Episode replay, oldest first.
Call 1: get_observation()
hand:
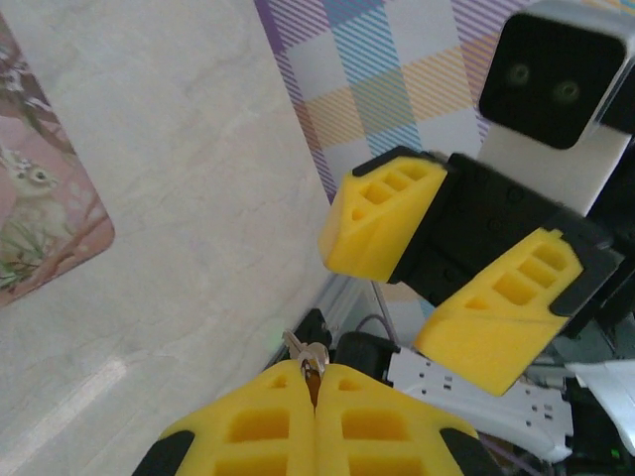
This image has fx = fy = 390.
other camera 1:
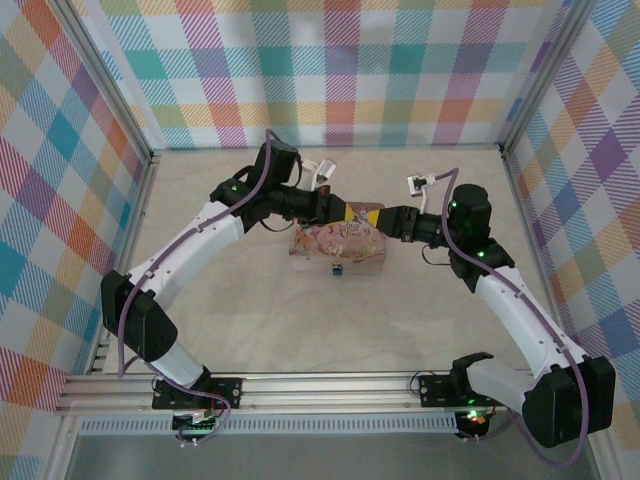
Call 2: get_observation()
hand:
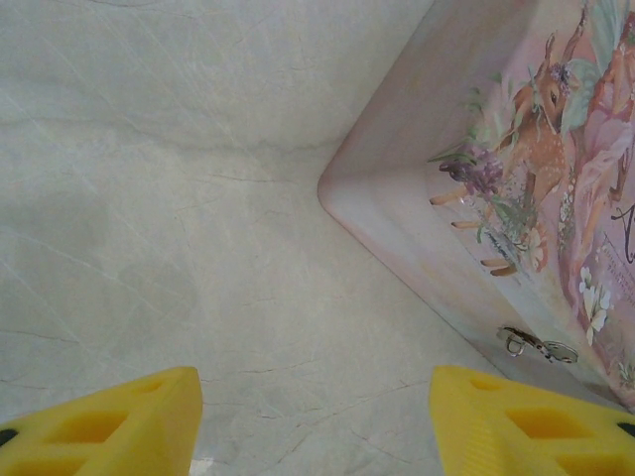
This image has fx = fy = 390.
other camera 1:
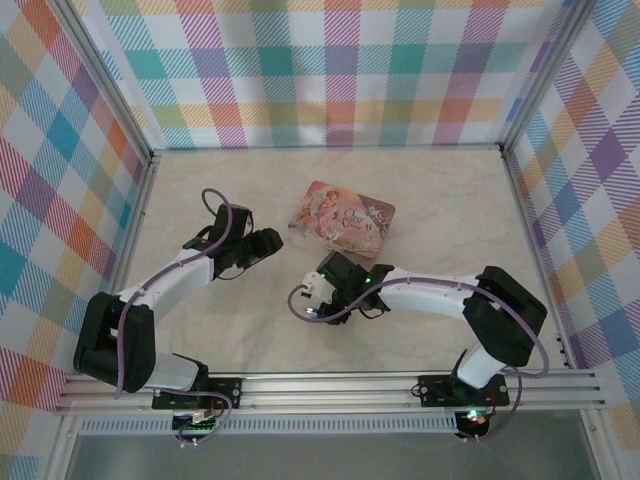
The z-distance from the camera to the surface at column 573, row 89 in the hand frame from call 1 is 134mm.
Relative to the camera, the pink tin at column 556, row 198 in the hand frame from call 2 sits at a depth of 158mm.
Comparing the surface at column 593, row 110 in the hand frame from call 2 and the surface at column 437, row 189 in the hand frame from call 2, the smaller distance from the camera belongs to the surface at column 437, row 189 in the hand frame from call 2.
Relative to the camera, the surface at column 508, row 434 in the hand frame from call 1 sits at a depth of 402mm.
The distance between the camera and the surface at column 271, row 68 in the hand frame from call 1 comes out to 590mm.
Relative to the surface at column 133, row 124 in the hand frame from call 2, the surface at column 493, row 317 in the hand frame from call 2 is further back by 46mm.
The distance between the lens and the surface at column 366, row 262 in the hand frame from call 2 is 217mm.
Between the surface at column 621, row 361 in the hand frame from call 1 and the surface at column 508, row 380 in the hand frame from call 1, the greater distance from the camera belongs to the surface at column 621, row 361 in the hand frame from call 1.
